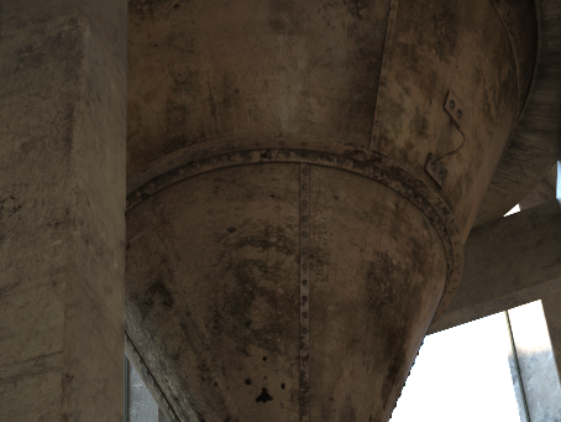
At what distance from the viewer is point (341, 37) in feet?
17.1

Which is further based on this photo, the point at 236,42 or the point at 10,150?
the point at 236,42

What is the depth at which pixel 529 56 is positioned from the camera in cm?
641

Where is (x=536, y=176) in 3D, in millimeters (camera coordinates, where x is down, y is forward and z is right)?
(-235, 7365, 1718)

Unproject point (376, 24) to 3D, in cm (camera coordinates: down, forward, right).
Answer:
(-85, 531, 45)

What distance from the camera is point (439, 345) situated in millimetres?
28221

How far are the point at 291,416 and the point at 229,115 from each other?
1.37 meters

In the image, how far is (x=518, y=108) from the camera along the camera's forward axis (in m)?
6.41

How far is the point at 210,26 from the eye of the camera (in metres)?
5.18

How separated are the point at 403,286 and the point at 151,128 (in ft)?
4.45

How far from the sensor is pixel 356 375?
15.9 feet

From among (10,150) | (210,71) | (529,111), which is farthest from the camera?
(529,111)

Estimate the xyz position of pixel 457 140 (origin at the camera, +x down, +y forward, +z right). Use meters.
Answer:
(-0.35, 5.56, 0.89)

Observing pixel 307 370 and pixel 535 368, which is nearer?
pixel 307 370

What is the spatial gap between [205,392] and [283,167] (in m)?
1.06

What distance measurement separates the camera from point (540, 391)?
9911mm

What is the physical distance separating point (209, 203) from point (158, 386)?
90 centimetres

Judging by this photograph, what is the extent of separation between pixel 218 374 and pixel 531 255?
324 cm

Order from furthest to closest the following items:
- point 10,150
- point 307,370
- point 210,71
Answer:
point 210,71, point 307,370, point 10,150

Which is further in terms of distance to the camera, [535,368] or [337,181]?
[535,368]

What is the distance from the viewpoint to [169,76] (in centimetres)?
517

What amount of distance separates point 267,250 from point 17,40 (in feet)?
5.05

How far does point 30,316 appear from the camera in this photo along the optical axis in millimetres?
2973
